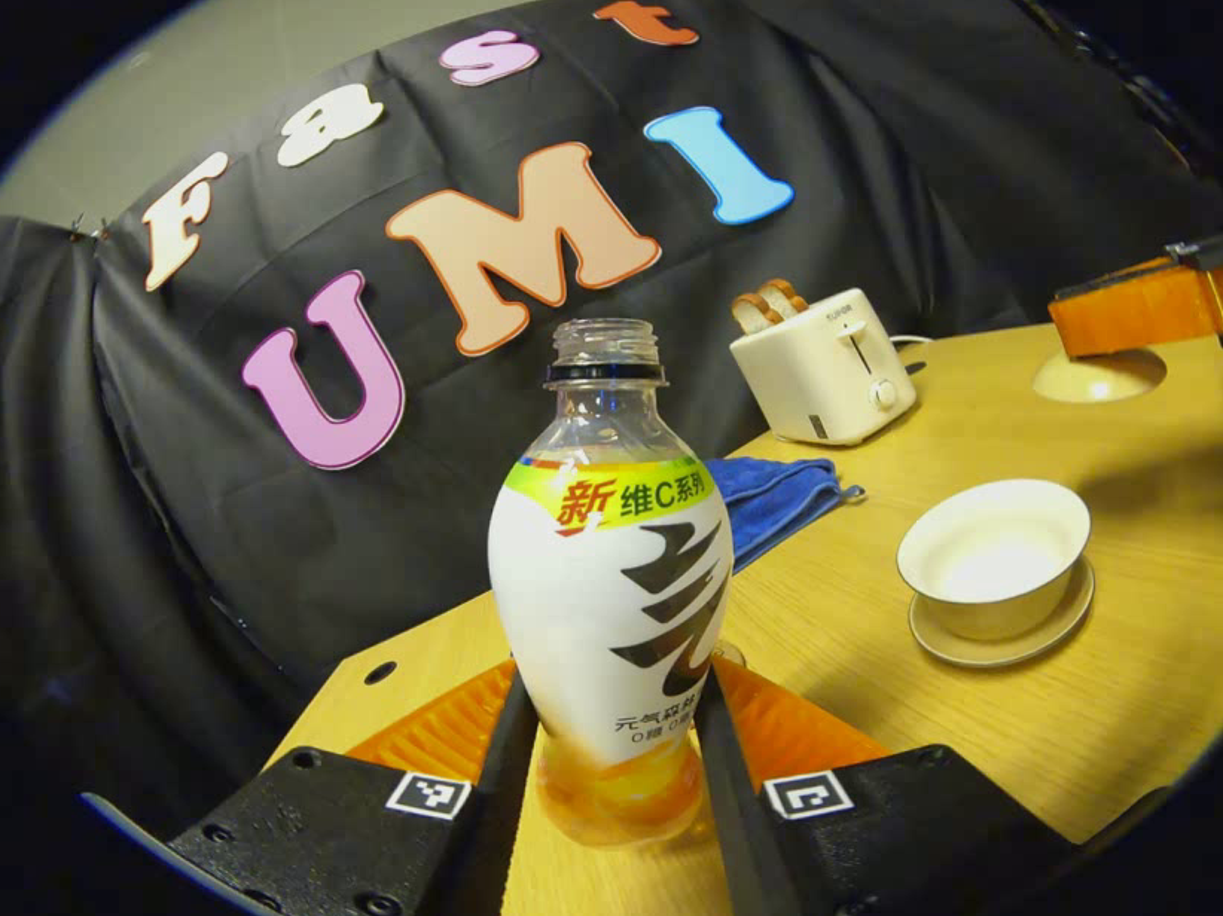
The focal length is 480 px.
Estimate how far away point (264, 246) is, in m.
0.586
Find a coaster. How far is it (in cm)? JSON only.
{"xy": [966, 652], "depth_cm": 14.6}
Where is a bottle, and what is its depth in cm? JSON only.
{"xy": [609, 533], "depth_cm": 9.1}
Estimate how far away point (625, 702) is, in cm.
9.8
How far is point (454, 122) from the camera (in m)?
0.610
